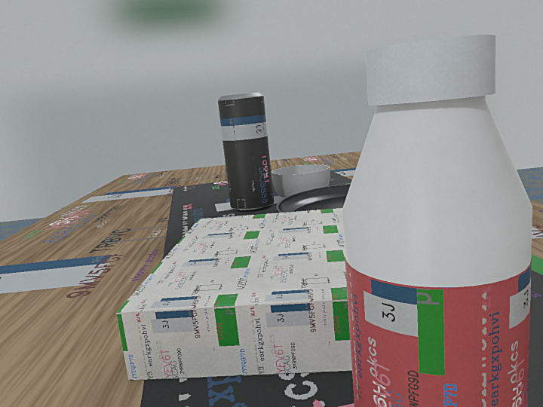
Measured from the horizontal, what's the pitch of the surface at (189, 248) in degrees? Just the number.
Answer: 0
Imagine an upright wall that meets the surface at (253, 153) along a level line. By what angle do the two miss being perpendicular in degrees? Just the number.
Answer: 90
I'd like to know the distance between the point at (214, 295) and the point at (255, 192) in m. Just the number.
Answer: 0.313
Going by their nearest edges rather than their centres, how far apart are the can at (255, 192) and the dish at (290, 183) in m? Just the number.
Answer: 0.026
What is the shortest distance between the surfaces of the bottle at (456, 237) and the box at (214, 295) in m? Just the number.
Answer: 0.043
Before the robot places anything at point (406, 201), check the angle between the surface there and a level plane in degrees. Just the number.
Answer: 69
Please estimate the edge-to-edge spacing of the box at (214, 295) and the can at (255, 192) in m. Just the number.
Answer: 0.158
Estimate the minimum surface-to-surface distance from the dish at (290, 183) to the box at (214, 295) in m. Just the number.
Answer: 0.214
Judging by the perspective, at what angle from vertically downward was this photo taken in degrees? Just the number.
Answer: 77
